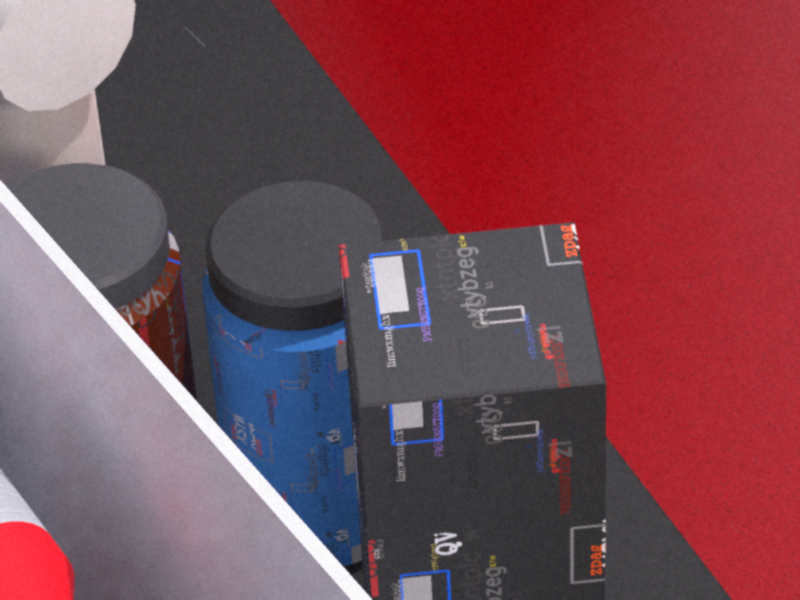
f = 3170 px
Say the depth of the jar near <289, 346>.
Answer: 3.4 feet.
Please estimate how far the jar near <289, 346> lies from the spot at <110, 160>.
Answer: Around 0.9 feet.
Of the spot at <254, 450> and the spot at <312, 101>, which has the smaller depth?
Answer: It looks like the spot at <254, 450> is nearer.
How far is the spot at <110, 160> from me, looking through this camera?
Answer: 4.2 feet.
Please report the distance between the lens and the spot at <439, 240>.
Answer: Its depth is about 3.1 feet.
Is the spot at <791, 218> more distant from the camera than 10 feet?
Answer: no
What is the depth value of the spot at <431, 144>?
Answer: Estimated at 7.4 feet.
